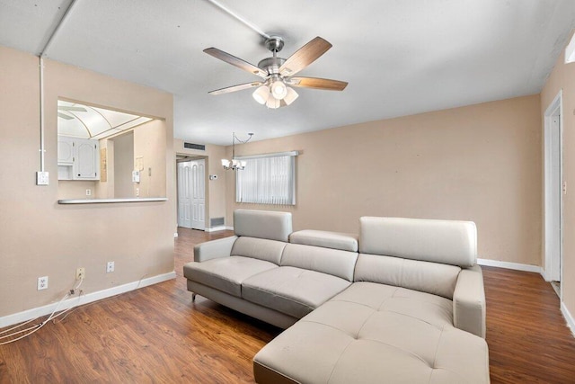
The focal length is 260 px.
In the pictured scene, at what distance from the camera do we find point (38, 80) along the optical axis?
97.3 inches

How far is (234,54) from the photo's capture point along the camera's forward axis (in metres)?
2.46

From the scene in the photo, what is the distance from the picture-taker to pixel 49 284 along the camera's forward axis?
2.53 meters

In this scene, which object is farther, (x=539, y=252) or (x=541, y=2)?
(x=539, y=252)

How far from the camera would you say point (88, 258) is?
2.78m

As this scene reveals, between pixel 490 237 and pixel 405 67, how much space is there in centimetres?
290

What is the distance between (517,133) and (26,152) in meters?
5.79

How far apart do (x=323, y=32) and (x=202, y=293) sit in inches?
104

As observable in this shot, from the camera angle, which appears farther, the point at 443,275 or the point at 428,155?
the point at 428,155

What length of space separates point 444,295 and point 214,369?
65.8 inches

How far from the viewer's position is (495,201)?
382 cm

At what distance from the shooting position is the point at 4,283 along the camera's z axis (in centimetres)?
229

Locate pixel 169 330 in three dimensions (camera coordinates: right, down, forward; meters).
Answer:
(-1.00, 1.18, 2.21)

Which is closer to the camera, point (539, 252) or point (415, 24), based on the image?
point (415, 24)

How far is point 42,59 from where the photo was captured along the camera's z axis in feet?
8.16

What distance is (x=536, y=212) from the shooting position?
3.56 m

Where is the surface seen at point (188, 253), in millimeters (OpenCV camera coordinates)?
(-1843, 1134, 4836)

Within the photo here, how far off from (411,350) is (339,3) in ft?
6.95

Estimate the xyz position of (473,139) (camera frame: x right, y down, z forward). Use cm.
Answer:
(282, -79, 396)

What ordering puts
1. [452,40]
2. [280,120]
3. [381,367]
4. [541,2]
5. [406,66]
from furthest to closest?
1. [280,120]
2. [406,66]
3. [452,40]
4. [541,2]
5. [381,367]

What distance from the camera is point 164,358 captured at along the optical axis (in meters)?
1.85

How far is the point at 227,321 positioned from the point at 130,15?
2.56 meters

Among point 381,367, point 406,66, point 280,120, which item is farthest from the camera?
point 280,120
